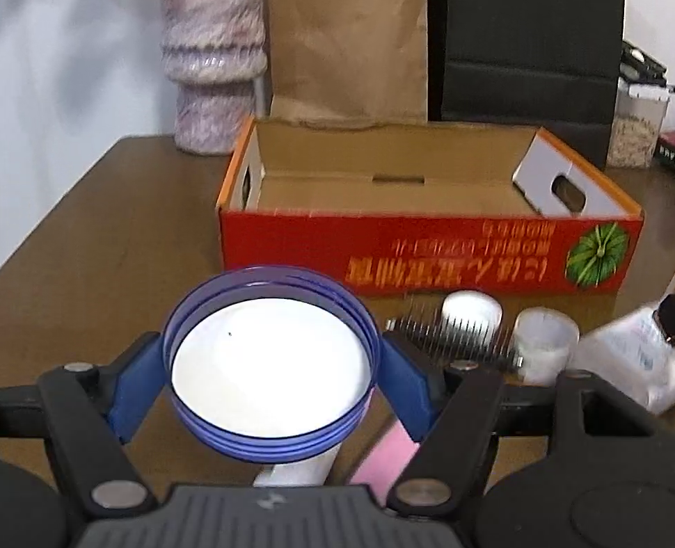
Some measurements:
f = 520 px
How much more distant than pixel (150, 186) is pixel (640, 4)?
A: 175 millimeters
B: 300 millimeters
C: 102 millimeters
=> C
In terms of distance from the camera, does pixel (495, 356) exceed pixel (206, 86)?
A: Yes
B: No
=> B
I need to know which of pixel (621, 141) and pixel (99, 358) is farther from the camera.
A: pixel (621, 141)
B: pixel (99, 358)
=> A
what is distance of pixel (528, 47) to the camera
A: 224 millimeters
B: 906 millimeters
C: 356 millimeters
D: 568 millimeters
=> D
